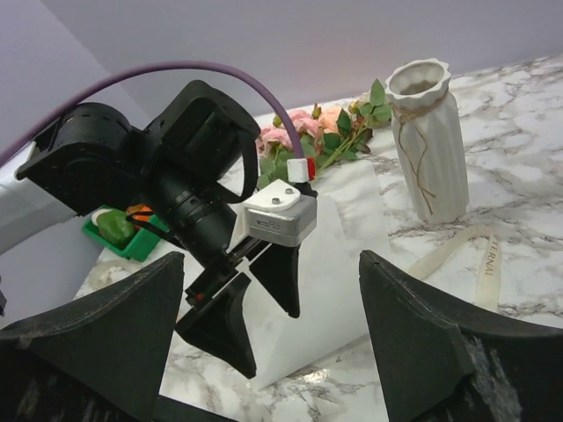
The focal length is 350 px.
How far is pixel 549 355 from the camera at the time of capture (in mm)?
45

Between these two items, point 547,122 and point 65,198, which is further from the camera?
point 547,122

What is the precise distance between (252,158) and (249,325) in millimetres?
360

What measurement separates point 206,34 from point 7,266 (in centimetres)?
68.4

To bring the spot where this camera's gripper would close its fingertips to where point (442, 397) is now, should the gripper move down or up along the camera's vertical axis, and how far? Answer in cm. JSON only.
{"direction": "down", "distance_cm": 1.8}

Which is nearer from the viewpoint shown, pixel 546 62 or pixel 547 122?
pixel 547 122

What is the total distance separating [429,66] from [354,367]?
0.391 m

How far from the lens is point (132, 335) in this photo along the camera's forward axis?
98 millimetres

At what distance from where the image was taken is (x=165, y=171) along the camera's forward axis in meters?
0.301

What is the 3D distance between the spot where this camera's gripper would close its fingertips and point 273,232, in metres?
0.099

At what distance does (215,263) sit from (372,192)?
411mm

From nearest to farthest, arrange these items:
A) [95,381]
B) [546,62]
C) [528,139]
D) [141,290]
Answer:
[95,381]
[141,290]
[528,139]
[546,62]

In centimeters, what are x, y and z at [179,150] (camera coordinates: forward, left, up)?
(28.2, 8.6, 5.1)

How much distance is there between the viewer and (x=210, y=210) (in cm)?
30.3

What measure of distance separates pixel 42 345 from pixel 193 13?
0.854 m

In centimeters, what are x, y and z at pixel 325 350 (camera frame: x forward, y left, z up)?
(49.3, -5.9, -19.7)

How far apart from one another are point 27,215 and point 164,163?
4.45 inches

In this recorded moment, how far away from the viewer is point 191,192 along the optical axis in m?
0.302

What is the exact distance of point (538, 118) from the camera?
569 mm

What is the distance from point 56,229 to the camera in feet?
2.749

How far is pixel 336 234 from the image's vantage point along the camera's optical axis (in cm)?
60.6

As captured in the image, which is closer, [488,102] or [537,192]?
[537,192]

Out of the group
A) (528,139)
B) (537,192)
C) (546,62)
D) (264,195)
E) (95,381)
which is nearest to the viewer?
(95,381)

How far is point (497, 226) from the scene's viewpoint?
0.490 meters

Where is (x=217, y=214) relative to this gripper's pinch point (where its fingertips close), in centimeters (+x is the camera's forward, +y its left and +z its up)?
(15.6, 5.2, 1.9)

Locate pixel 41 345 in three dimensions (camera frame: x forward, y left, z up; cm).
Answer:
(6.2, 4.4, -2.4)

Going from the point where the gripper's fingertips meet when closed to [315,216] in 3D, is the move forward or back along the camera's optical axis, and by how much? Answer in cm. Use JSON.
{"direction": "forward", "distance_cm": 11.5}
